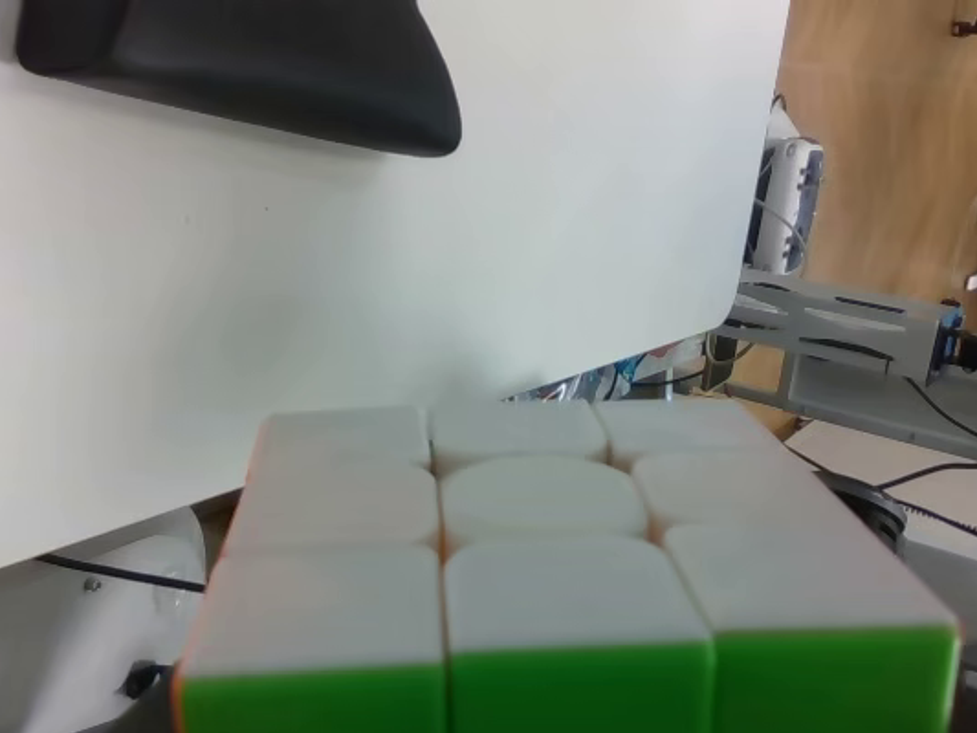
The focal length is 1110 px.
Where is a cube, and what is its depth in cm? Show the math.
Position in the image: (580, 645)
Endpoints: (451, 707), (710, 698)
Apparent span = √((710 − 451)² + (707 − 698)²) = 259 px
Real span ≈ 1.7 cm
Distance from the camera = focal length × real span / apparent span = 1110 × 1.7 / 259 = 7.3 cm
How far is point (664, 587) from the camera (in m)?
0.08
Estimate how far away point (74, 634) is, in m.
0.56
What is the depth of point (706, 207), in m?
0.76
